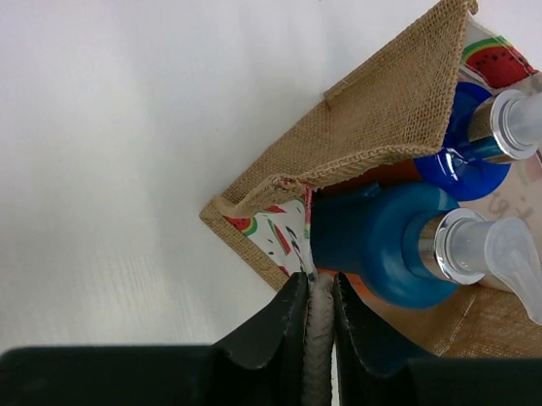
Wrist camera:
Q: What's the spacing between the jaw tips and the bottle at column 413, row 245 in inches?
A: 1.6 inches
